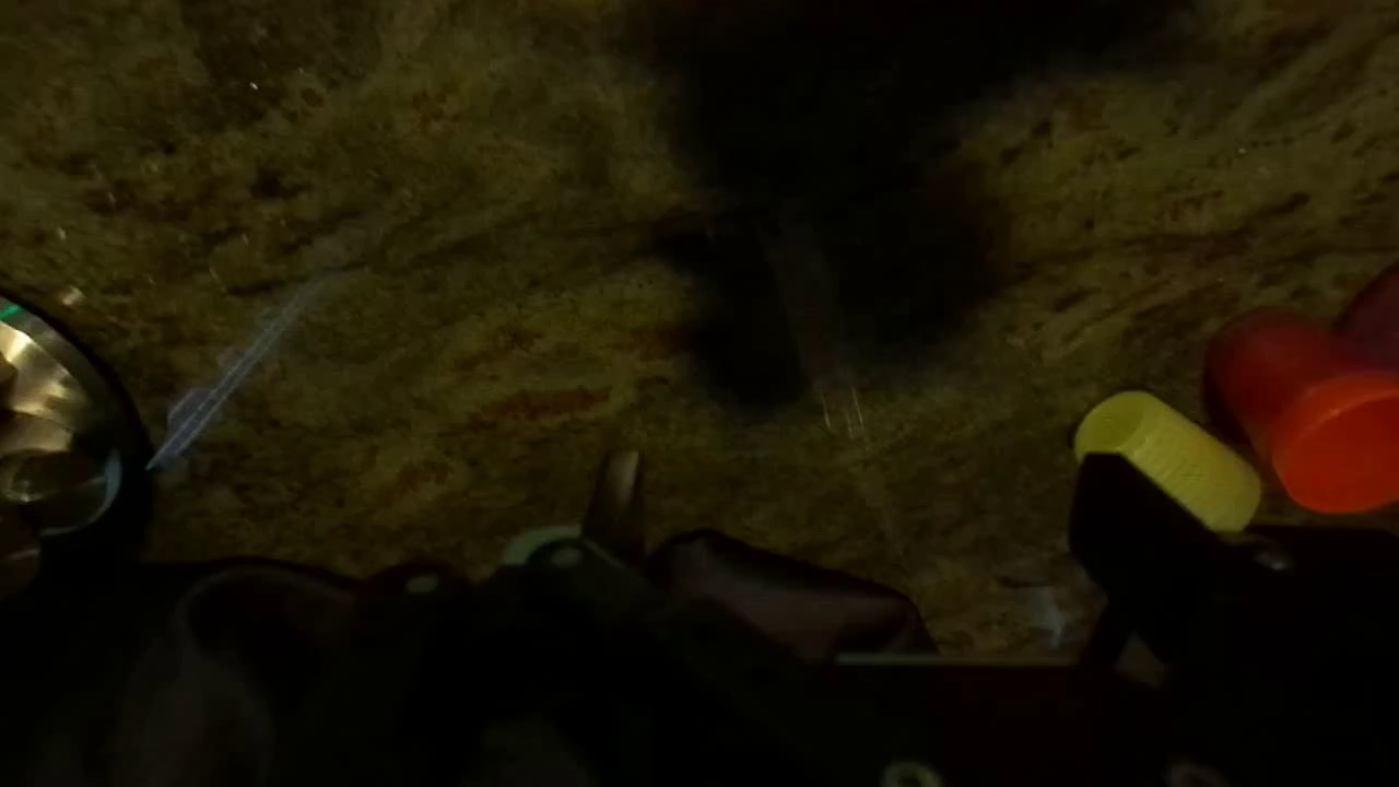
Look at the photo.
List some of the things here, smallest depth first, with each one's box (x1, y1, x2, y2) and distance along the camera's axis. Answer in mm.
1. red plastic cup: [1208, 310, 1399, 514]; 386 mm
2. yellow cylinder: [1074, 391, 1261, 532]; 458 mm
3. dark red object: [647, 530, 937, 661]; 584 mm

